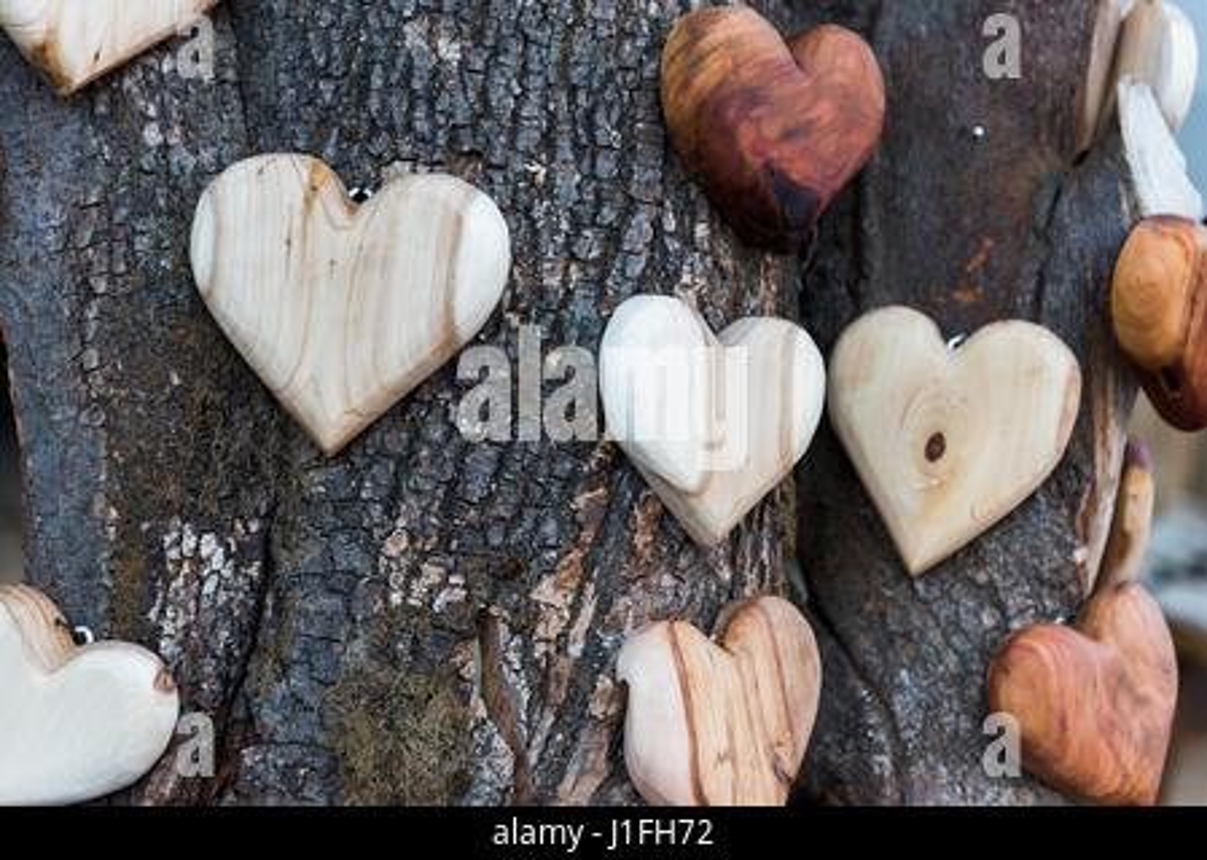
what is distance of the reddish brown wooden heart @ (1092,697) to the camera
Measure in cm. Round it.
Answer: About 89 centimetres
Give me the depth of the wooden heart @ (345,283). Measure in cm. Round it.
Answer: About 83 centimetres
Find the real distance, not the image one, between the wooden heart @ (345,283) and point (1076,735). Measure in cm. Round it.
Answer: About 28 centimetres
61 centimetres: is point (178,640) farther than that from the camera?
Answer: Yes
